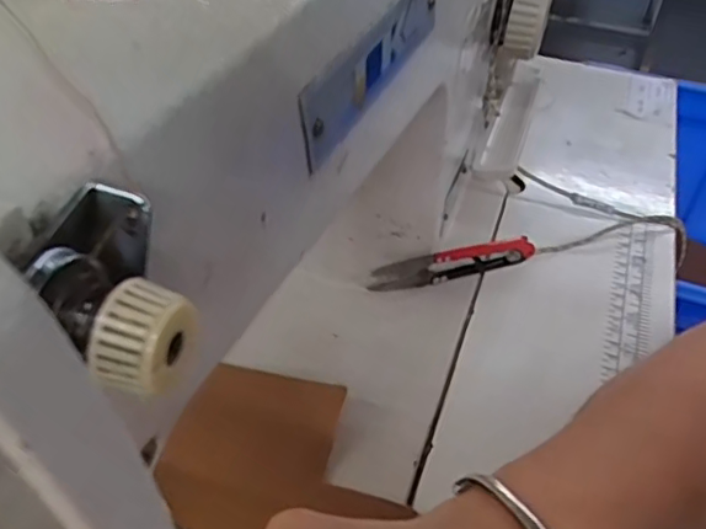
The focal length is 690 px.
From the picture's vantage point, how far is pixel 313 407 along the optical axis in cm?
32.3

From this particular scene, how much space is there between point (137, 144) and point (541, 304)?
319 millimetres

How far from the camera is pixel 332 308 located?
15.10 inches

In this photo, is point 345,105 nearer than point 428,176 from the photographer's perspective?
Yes

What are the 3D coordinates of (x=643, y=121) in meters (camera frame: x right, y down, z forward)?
(0.232, -0.114, 0.546)

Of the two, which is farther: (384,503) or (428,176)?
(428,176)

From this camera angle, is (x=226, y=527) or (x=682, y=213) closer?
(x=226, y=527)

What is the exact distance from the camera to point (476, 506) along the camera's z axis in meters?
0.237

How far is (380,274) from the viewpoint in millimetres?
391

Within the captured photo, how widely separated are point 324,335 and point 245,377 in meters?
0.052

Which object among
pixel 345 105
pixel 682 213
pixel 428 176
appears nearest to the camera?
pixel 345 105

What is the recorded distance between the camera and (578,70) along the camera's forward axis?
59.3 centimetres

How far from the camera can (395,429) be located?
332 millimetres

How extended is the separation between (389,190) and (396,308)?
75mm

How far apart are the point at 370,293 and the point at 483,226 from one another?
0.337 ft

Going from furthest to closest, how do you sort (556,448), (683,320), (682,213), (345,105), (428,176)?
(682,213) → (683,320) → (428,176) → (556,448) → (345,105)

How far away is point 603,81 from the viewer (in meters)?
0.583

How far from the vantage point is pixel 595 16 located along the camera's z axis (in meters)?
1.966

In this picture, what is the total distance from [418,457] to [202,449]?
101 millimetres

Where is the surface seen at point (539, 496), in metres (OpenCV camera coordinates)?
(0.065, 0.080, 0.238)

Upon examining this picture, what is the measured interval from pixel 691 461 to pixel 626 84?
417 millimetres

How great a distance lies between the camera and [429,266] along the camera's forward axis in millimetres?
395

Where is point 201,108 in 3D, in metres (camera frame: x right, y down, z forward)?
(-0.030, -0.031, 0.137)
